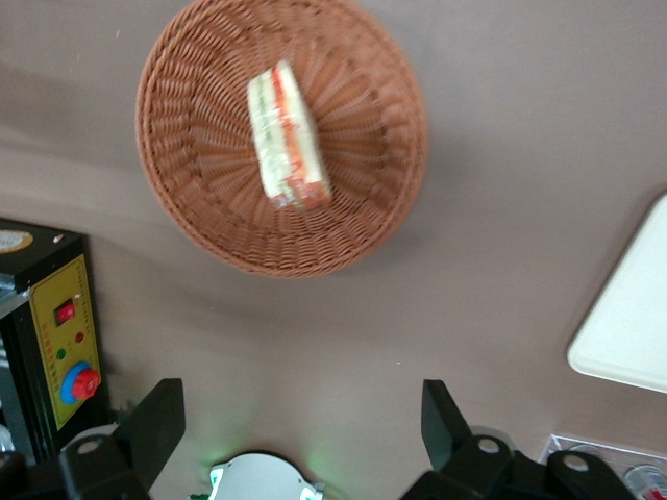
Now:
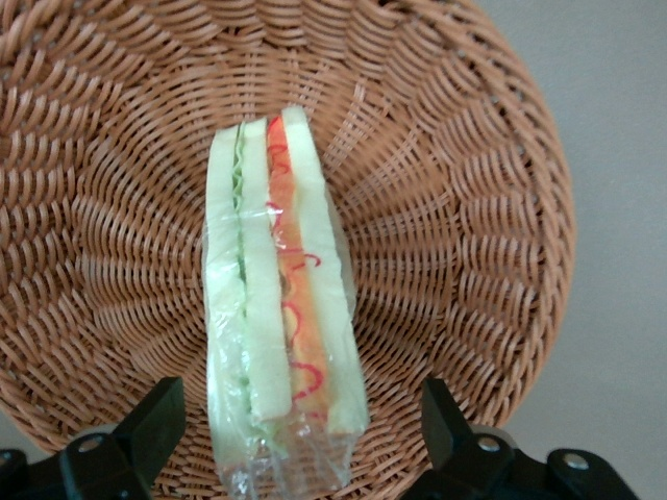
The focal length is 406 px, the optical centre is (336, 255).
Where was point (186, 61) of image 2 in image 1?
[228, 48]
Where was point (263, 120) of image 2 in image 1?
[269, 70]
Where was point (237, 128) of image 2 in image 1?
[258, 77]
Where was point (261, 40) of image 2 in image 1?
[261, 30]
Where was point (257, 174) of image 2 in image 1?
[270, 96]
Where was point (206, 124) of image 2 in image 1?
[244, 78]
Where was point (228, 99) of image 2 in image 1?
[252, 63]
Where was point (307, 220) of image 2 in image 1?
[292, 110]
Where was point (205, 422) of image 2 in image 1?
[272, 236]
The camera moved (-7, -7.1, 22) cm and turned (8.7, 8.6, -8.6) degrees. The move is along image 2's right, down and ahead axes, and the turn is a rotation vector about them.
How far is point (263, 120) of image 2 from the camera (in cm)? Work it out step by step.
Match in image 1: (269, 70)
Lens distortion: small
Corrected for the turn = (269, 70) rotated by (-8.7, -8.6, 8.6) degrees = (234, 124)
Disparity in x = 234 - 263 = -29 px
Pixels from centre = 234 - 336 = -102 px
Depth = (focal length · move right - pixels from centre · move ahead) / disparity = (406 · (-7) - (-102) · 22) / (-29) = (-2842 - (-2244)) / (-29) = -598 / (-29) = 20.6 cm
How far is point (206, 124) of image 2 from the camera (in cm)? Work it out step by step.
Match in image 1: (244, 78)
Lens distortion: small
Corrected for the turn = (244, 78) rotated by (-8.7, -8.6, 8.6) degrees = (208, 126)
Disparity in x = 208 - 206 = 2 px, too small to triangulate
Depth by eye ≈ 20.8 cm
